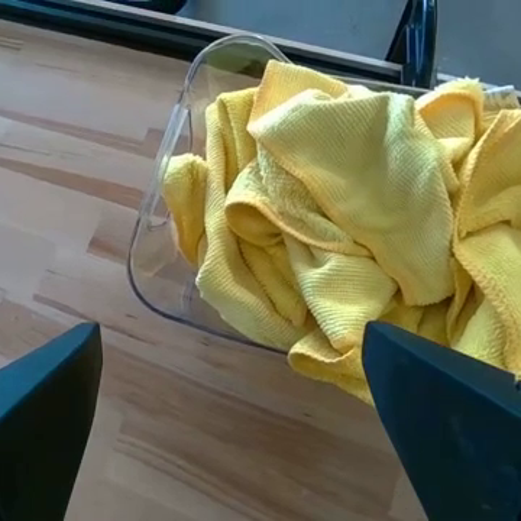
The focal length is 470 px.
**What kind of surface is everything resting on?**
A light wooden surface

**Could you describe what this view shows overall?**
A clear plastic container heaped with crumpled yellow cloths sits on a wooden surface. Two dark gripper fingers reach in from the lower left and lower right. Behind the container there is a dark-edged frame and a grey area.

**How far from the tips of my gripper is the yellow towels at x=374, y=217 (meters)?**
0.142m

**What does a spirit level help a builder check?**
It shows whether a surface is perfectly horizontal or vertical.

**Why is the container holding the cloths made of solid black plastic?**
The container isn't black; it is clear and see-through.

